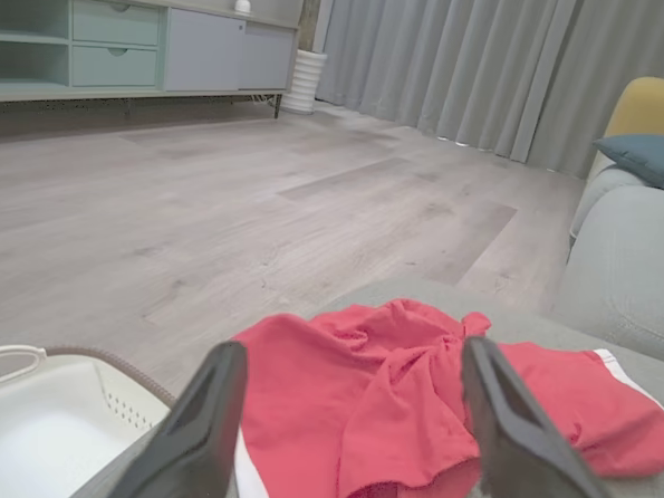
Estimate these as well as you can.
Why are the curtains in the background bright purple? The curtains are not purple; they are grey.
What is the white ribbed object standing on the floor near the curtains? It is a white plant pot.
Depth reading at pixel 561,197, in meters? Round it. 3.0
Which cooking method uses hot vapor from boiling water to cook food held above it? Steaming
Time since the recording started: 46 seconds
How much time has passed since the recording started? 46 seconds have passed since the recording started.
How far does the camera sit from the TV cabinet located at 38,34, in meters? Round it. 1.9
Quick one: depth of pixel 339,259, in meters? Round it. 1.5
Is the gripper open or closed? The gripper is open.
